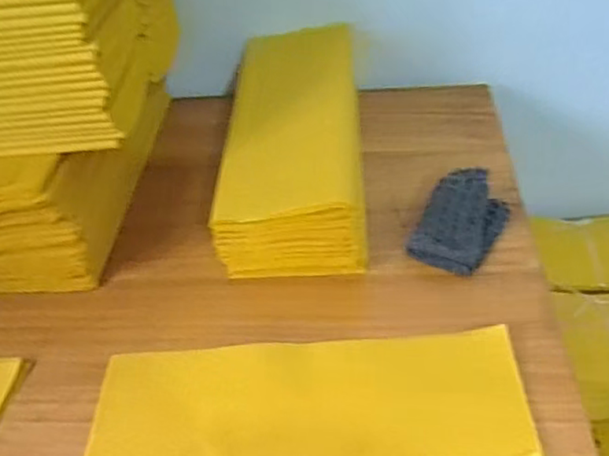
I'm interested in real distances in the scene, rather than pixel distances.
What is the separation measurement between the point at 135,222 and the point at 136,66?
15.4 centimetres

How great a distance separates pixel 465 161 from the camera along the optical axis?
2.070 ft

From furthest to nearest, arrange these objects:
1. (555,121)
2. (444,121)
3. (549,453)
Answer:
(555,121) → (444,121) → (549,453)

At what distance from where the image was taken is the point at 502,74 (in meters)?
1.082

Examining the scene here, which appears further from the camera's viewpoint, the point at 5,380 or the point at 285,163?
the point at 285,163

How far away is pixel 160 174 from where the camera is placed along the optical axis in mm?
660

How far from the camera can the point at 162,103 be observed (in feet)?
2.405

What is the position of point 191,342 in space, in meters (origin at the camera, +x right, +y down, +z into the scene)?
(-0.098, 0.099, 0.521)

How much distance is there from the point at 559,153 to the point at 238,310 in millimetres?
782

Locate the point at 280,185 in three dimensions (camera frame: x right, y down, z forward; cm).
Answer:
(-2.2, -3.9, 54.3)

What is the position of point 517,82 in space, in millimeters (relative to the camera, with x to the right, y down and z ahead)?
(379, -260, 1068)

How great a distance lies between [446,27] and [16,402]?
0.954m

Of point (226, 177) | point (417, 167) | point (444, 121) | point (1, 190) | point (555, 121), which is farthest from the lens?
point (555, 121)

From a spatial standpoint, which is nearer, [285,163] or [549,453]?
[549,453]

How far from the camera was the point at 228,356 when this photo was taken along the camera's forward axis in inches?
18.78

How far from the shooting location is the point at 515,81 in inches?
42.09

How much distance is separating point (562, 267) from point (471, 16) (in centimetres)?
50.2

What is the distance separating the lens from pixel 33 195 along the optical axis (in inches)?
18.88

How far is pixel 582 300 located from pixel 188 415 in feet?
1.732

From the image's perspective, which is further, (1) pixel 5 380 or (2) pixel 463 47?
(2) pixel 463 47

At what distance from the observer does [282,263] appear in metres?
0.525

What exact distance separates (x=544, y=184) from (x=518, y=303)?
688 mm

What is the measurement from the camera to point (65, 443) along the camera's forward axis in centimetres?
45.3
